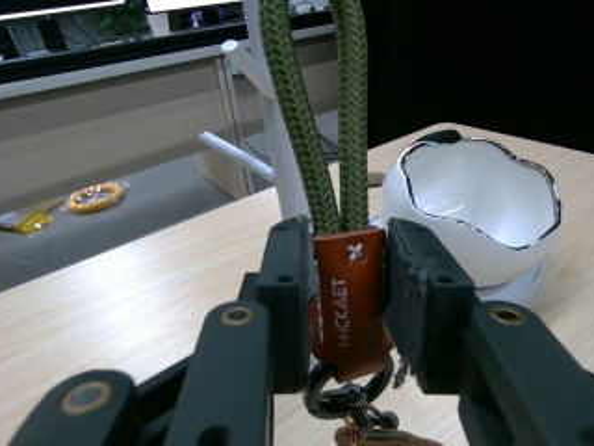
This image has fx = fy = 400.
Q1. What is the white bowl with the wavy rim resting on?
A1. It is on a light wood-toned table, on top of a pale base.

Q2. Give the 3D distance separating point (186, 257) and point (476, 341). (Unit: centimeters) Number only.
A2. 40.1

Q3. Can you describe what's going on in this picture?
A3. A dark two-fingered gripper is holding a green braided cord by its reddish-brown sleeve, with a dark metal ring hanging below. Behind it are a white stand with pegs and a white bowl with a wavy dark rim on a light wooden table. Farther back there is a desk with screens, and a few items lie on the grey floor.

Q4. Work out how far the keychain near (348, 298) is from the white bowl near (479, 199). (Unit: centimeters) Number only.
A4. 31.2

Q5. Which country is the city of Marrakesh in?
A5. Marrakesh is in Morocco.

